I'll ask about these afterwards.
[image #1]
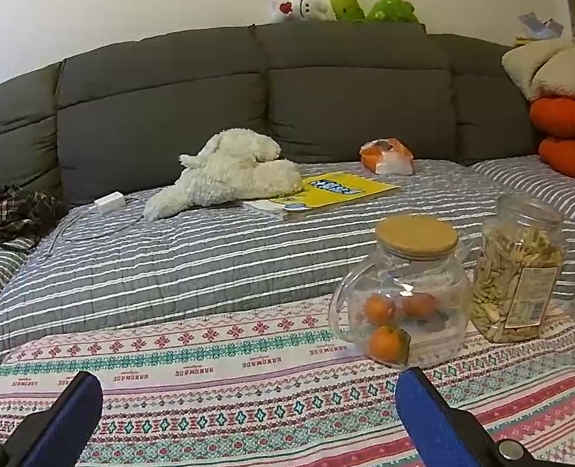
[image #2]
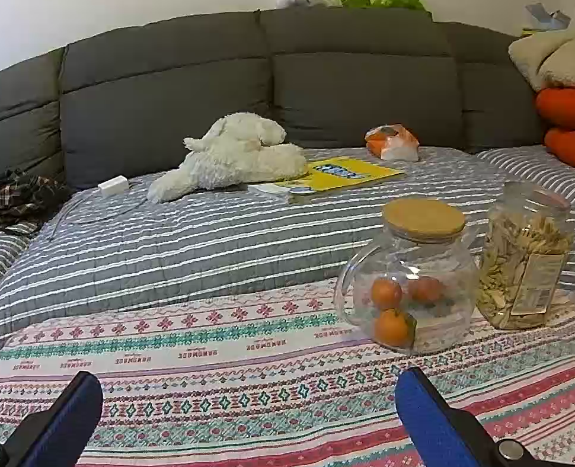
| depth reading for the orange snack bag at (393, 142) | 0.781 metres |
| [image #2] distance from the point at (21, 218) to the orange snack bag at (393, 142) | 0.833 metres |
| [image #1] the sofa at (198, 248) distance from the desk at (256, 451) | 0.290 metres |
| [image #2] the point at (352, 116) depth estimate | 0.908 metres |
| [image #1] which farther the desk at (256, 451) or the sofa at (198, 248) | The sofa |
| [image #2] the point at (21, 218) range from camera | 0.636 metres |
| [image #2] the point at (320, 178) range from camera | 0.637 metres |
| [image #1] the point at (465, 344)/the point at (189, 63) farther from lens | The point at (189, 63) |
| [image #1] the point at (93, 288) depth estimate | 0.431 metres |
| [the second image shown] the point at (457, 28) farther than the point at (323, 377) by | 0.677 metres |
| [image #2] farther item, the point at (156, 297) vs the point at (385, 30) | The point at (385, 30) |
